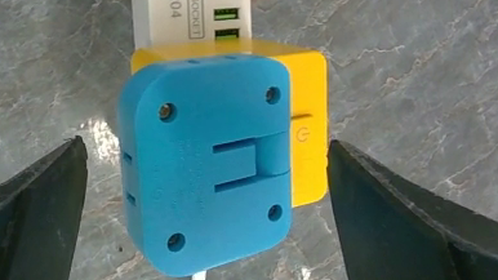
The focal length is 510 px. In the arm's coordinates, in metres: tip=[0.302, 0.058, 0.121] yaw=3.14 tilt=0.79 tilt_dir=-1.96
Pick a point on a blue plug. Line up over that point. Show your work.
Blue plug: at (203, 123)
Going straight down, the gripper lands at: (205, 151)
Offset right in the picture: about 0.000 m
Offset up in the picture: about 0.009 m
Picture right, in the arm's axes = (cos(yaw), sin(yaw)) = (cos(3.14), sin(3.14)) = (-1.000, 0.002)
Picture up, in the arm's axes = (-sin(yaw), cos(yaw)) = (-0.002, -1.000)
Move = offset right * picture right + offset up * picture up = 0.000 * (-1.000, 0.002) + 0.009 * (-0.002, -1.000) = (0.000, -0.009) m
Target = tip + move = (0.302, 0.058) + (0.000, -0.009) = (0.302, 0.049) m
Distance to move = sqrt(0.000^2 + (-0.009)^2) = 0.009 m
Lined up before the move (within 0.02 m)? 0.009 < 0.02, so yes
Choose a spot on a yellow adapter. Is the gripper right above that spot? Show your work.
Yellow adapter: at (306, 65)
Going straight down, the gripper lands at: (205, 151)
Offset right in the picture: about 0.046 m
Offset up in the picture: about 0.022 m
Picture right, in the arm's axes = (cos(yaw), sin(yaw)) = (cos(3.14), sin(3.14)) = (-1.000, 0.002)
Picture up, in the arm's axes = (-sin(yaw), cos(yaw)) = (-0.002, -1.000)
Move = offset right * picture right + offset up * picture up = 0.046 * (-1.000, 0.002) + 0.022 * (-0.002, -1.000) = (-0.046, -0.022) m
Target = tip + move = (0.302, 0.058) + (-0.046, -0.022) = (0.256, 0.036) m
Distance to move = sqrt((-0.046)^2 + (-0.022)^2) = 0.051 m
Lined up (within 0.02 m)? 0.051 >= 0.02, so no
